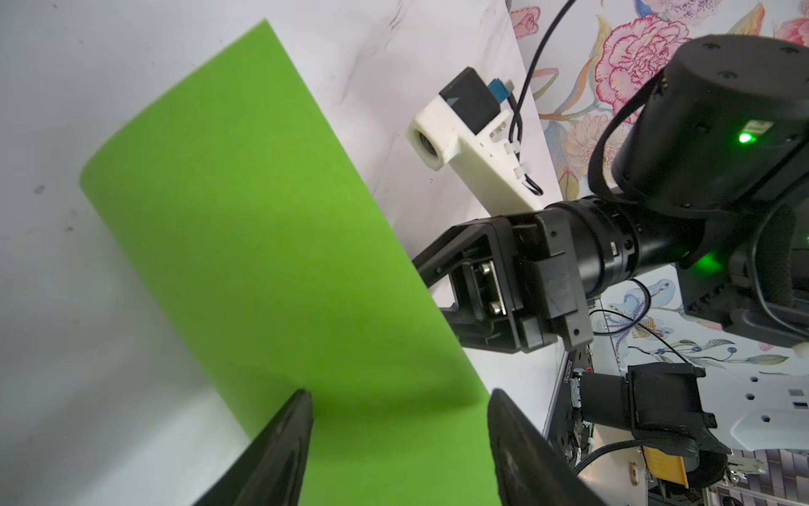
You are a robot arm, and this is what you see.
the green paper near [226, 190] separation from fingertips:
9 centimeters
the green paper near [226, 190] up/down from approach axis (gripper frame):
up by 6 centimeters
